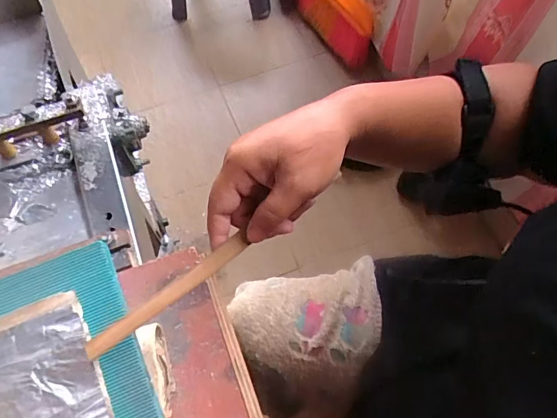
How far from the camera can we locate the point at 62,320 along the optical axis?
12.23 inches

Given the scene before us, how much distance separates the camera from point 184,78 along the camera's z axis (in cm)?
145.0

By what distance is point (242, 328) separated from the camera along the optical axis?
1.646ft

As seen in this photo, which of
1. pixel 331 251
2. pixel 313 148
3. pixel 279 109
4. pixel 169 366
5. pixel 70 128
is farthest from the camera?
pixel 279 109

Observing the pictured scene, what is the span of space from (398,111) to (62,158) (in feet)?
1.190

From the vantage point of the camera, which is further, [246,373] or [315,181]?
[246,373]

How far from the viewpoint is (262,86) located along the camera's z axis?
1.350 metres

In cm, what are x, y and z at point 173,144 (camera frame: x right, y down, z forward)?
(-30.9, -19.0, 127.6)

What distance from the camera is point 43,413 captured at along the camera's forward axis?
290 millimetres

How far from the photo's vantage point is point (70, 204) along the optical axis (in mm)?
458

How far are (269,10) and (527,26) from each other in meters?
0.993

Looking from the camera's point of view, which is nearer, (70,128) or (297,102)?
(70,128)

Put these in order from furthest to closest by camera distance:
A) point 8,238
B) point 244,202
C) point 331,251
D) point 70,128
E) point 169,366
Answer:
point 331,251
point 70,128
point 8,238
point 169,366
point 244,202

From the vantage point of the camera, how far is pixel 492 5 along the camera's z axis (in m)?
0.919

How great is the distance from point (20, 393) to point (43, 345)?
33mm

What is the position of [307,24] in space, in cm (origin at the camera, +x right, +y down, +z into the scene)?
(9.0, -58.0, 138.1)

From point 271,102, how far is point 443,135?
1054mm

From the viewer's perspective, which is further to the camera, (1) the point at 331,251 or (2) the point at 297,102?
(2) the point at 297,102

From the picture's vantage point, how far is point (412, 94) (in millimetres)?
349

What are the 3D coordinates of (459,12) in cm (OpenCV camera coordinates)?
(42.0, -45.6, 103.4)

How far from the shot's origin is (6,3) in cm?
64.6

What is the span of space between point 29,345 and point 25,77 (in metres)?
0.412
